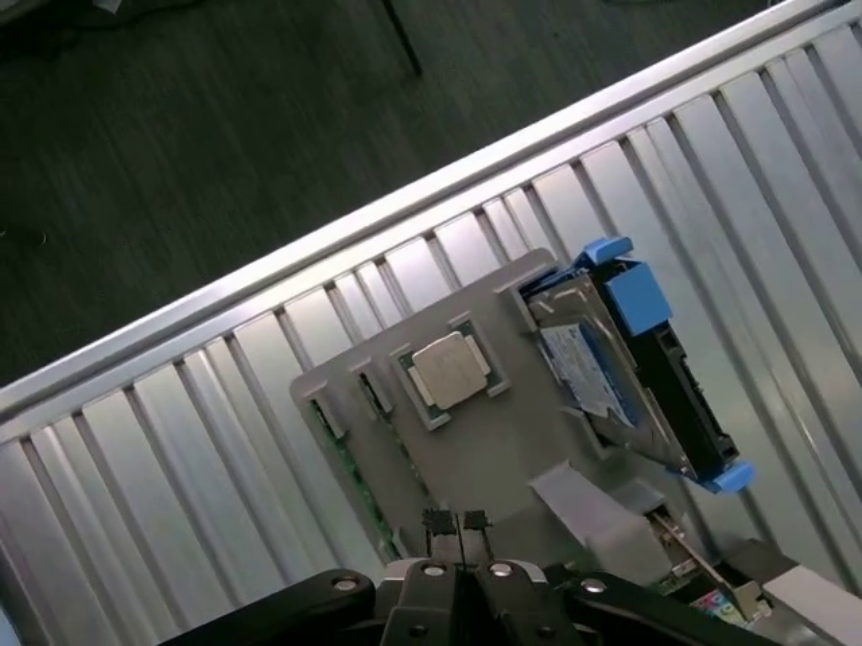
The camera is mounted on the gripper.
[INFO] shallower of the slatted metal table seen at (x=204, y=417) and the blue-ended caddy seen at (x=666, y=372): blue-ended caddy
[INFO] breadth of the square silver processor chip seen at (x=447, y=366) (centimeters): 4.8
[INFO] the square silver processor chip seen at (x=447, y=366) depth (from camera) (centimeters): 35.7
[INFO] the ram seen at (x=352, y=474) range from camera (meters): 0.347
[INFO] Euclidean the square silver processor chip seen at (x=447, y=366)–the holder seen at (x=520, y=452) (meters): 0.081
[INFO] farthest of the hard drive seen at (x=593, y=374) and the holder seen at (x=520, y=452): holder
